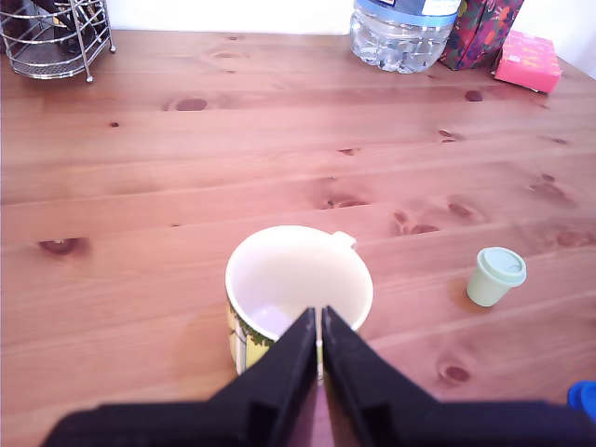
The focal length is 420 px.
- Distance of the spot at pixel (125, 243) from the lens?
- around 33.6 centimeters
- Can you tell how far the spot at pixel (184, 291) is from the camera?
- around 31.2 centimeters
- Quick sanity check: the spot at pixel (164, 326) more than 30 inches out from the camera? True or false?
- false
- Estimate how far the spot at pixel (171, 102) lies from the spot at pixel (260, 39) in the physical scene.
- around 24.1 centimeters
